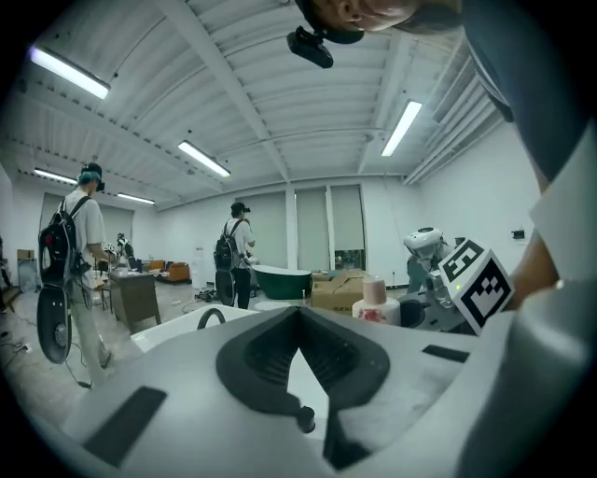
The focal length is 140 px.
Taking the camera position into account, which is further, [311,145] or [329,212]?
[329,212]

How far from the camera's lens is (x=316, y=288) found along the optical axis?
78.74 inches

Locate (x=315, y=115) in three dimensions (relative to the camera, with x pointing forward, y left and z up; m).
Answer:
(1.699, -0.273, 1.854)

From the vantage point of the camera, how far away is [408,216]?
305.6 cm

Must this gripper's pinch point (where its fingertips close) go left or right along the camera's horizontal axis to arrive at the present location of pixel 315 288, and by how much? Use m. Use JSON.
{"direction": "right", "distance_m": 0.260}

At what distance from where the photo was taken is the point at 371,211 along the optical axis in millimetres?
3253

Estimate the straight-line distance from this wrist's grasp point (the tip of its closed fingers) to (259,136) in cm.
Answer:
247.8

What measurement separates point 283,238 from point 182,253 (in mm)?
3866

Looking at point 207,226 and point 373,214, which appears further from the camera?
point 207,226

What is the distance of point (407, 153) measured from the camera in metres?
2.355

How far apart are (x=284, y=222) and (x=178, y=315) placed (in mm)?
3100

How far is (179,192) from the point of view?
3.876m

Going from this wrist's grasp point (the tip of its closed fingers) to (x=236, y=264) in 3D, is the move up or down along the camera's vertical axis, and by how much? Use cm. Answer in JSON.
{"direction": "down", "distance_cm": 25.1}

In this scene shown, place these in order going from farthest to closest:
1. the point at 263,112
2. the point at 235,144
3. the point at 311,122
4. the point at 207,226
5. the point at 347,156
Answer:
the point at 207,226, the point at 347,156, the point at 235,144, the point at 311,122, the point at 263,112

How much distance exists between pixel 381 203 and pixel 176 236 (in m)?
6.843

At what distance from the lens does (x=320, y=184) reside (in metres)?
3.550

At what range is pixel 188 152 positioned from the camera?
1721 mm

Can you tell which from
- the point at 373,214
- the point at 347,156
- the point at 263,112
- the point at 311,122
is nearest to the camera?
the point at 263,112

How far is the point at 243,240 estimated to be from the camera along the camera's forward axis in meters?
1.690

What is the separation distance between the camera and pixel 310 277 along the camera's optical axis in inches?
112.20

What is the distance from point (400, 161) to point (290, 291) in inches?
155.57

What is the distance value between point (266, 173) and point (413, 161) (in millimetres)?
3731

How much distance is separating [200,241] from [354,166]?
5.085 m

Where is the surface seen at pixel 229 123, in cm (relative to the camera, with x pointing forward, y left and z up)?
(169.4, 104.0, 178.7)

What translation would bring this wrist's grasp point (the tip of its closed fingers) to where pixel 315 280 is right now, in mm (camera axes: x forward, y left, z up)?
(2377, -322, -691)

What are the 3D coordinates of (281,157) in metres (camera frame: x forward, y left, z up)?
(2.793, 0.350, 1.778)

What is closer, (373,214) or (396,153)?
(396,153)
